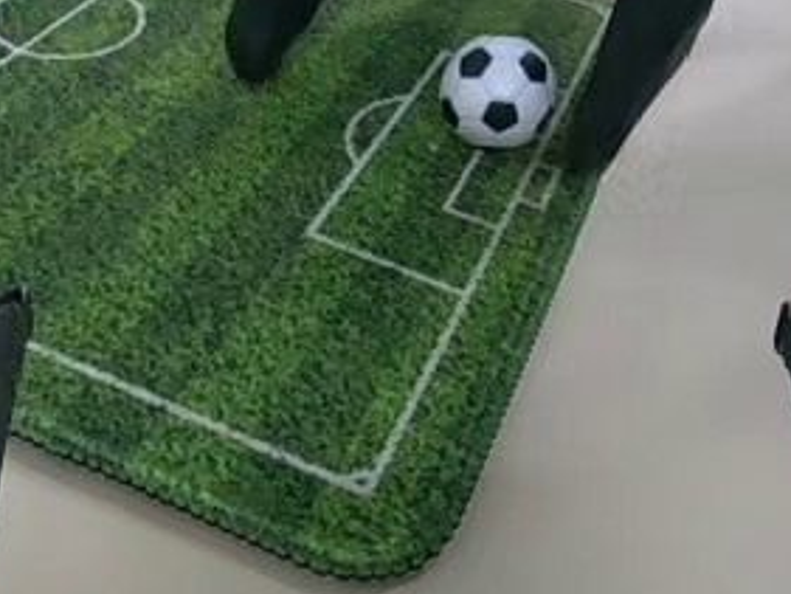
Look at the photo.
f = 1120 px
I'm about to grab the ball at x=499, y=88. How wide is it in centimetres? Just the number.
2.4
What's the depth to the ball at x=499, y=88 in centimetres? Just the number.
22.7
